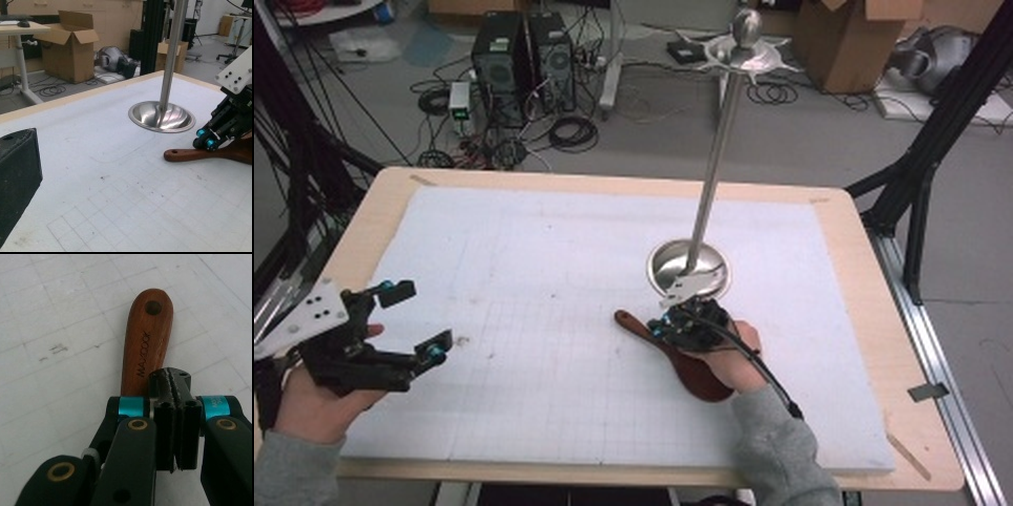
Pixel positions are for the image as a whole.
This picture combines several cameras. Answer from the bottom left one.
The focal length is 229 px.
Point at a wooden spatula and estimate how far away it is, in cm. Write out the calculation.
Location: (146, 343)
Opposite edges: (125, 339), (166, 346)
Size in pixels = √((166 - 125)² + (346 - 339)²) = 42 px
Real size ≈ 1.8 cm
Depth = focal length · real size / size in pixels = 229 · 1.8 / 42 = 9.8 cm
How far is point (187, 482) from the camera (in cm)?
9.9
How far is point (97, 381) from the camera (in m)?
0.116
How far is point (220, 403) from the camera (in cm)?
7.5
